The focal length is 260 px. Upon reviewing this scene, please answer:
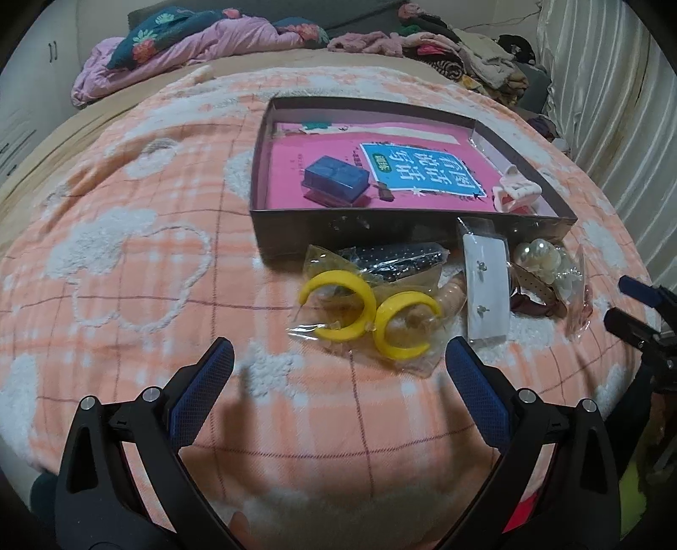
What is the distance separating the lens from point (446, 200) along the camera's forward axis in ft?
0.701

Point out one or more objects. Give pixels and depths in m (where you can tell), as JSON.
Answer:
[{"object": "white stud card", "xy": [486, 287], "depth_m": 0.141}, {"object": "small blue case", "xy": [334, 177], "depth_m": 0.176}, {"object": "orange checked blanket", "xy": [148, 275], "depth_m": 0.139}, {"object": "shallow dark box", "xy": [296, 230], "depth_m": 0.142}, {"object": "curtain", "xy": [613, 105]}]

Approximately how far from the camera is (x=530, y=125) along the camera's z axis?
3.457ft

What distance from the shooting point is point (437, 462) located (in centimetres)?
10.2

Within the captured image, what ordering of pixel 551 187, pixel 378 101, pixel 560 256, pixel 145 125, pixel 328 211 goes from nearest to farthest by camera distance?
1. pixel 328 211
2. pixel 560 256
3. pixel 551 187
4. pixel 378 101
5. pixel 145 125

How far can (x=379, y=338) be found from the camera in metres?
0.119

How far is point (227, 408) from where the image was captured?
0.360ft

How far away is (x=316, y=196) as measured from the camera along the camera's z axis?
0.626 ft

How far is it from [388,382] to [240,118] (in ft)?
1.098

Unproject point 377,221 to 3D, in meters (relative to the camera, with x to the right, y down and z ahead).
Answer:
(0.022, -0.027, 0.144)

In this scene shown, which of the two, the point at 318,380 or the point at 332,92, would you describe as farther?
the point at 332,92

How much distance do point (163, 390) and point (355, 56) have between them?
1309 millimetres

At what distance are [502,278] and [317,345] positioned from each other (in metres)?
0.123

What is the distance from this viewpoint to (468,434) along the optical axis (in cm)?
10.9

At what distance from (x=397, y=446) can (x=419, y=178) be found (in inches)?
8.53

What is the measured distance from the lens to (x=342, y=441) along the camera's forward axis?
0.107 m

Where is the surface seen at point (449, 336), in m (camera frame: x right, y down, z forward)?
(0.068, 0.041, 0.145)

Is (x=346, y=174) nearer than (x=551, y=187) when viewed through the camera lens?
Yes
